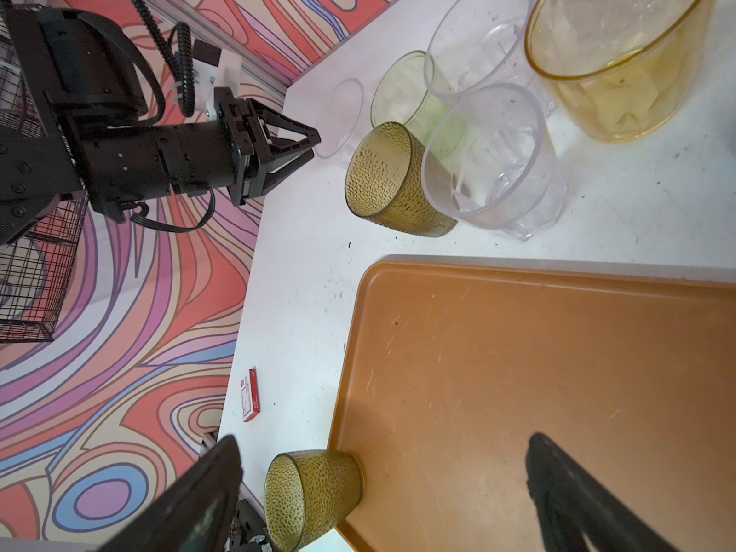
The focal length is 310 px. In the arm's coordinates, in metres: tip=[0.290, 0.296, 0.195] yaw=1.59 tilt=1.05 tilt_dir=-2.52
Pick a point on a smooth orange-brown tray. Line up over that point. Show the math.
Smooth orange-brown tray: pixel (676, 380)
Where the gripper would land: (553, 415)
Error right in the image ≈ 0.068 m
Error up in the image ≈ 0.021 m
Image right, in the arm's axes = (cos(yaw), sin(yaw)) = (cos(1.59), sin(1.59)) = (-0.019, 1.000)
Image up, in the arm's axes = (-sin(yaw), cos(yaw)) = (-1.000, -0.019)
Move = error right × image right + error up × image up = 0.068 × (-0.019, 1.000) + 0.021 × (-1.000, -0.019) = (-0.022, 0.068) m
Target = tip + move = (0.290, 0.296) + (-0.022, 0.068) = (0.268, 0.364) m
Distance to move = √((-0.022)² + 0.068²) = 0.071 m
Lined up before the move (within 0.02 m)? 0.071 ≥ 0.02, so no
